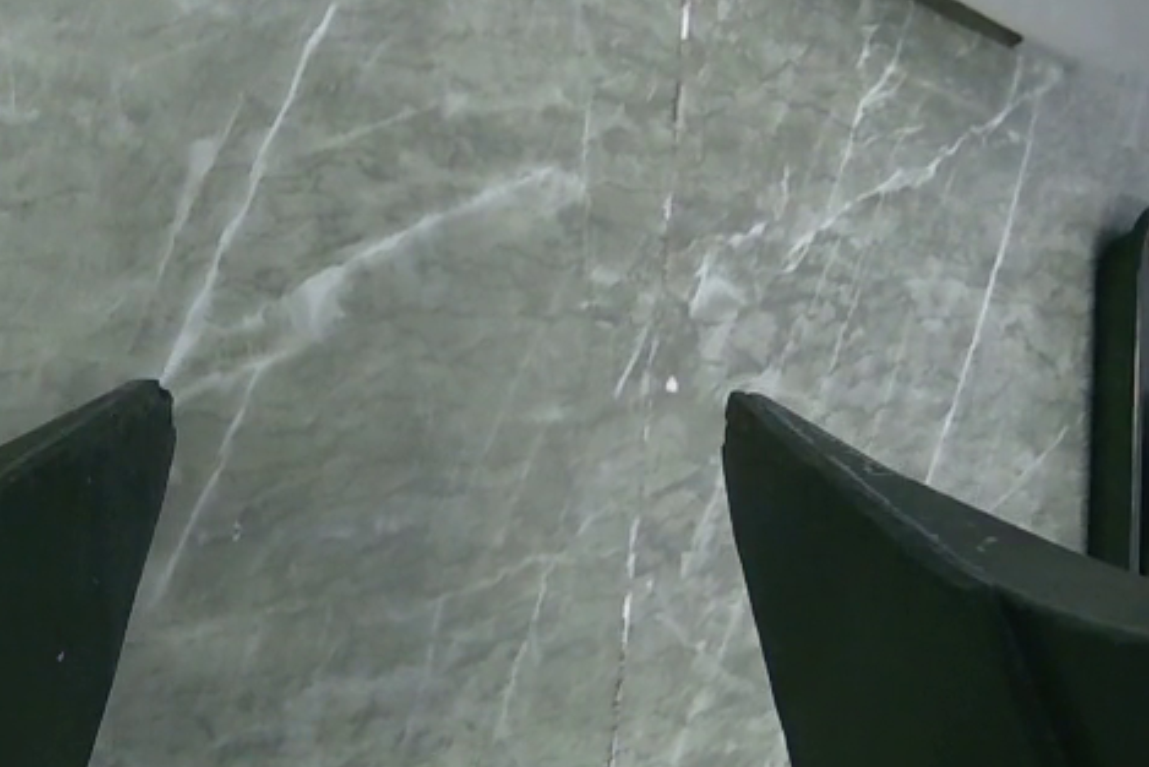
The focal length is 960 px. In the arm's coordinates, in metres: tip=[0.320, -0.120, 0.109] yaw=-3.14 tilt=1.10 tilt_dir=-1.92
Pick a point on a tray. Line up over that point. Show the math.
Tray: pixel (1133, 366)
Where the gripper would land: (237, 405)
Error right in the picture ≈ 0.398 m
Error up in the picture ≈ 0.022 m
Picture right, in the arm's axes = (cos(yaw), sin(yaw)) = (cos(-3.14), sin(-3.14)) = (-1.000, -0.002)
Picture up, in the arm's axes = (-sin(yaw), cos(yaw)) = (0.002, -1.000)
Move = error right · picture right + error up · picture up = 0.398 · (-1.000, -0.002) + 0.022 · (0.002, -1.000) = (-0.398, -0.023) m
New position = tip + move = (0.320, -0.120) + (-0.398, -0.023) = (-0.078, -0.143) m
Length of the move = √((-0.398)² + (-0.023)²) = 0.399 m
Lined up to begin with (within 0.02 m)? 0.399 ≥ 0.02, so no
